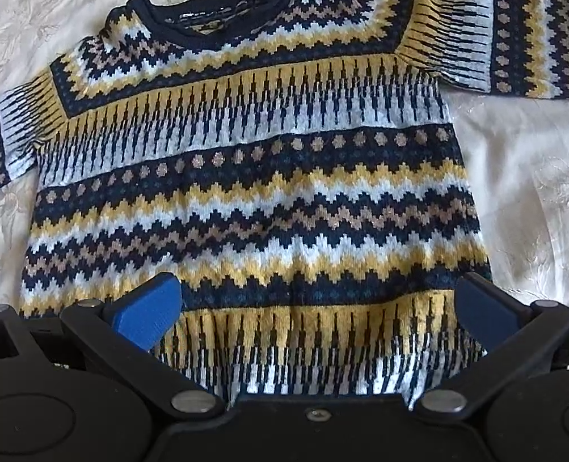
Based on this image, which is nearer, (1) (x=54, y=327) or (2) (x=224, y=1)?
(1) (x=54, y=327)

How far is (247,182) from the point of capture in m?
0.336

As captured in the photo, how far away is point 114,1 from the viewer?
1.502ft

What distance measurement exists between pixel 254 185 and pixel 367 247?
0.103 meters

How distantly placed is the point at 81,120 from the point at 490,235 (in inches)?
15.58

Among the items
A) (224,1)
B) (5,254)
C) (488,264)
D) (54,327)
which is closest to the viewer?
(54,327)

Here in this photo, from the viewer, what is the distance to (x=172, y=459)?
0.050m

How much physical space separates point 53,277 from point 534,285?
1.265 feet

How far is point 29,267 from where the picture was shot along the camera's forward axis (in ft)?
1.093

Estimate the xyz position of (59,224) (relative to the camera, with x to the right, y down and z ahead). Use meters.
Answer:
(-0.207, 0.000, 0.350)

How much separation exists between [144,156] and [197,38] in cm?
14.8

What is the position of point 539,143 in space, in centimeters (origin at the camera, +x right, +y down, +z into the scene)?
(21.3, -6.9, 30.2)

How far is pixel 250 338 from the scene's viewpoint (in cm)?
28.4

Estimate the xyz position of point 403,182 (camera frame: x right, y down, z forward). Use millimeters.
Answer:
(91, -37, 315)

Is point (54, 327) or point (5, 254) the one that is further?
point (5, 254)

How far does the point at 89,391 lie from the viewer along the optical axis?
6.0 centimetres

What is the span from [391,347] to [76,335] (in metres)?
0.215

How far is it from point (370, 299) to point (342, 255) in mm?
36

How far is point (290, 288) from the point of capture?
29.6 centimetres

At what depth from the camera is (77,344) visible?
0.272ft

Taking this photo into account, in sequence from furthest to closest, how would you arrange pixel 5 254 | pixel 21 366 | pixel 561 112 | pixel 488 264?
pixel 5 254
pixel 561 112
pixel 488 264
pixel 21 366

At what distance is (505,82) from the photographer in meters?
0.323

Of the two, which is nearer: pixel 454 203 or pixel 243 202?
pixel 454 203
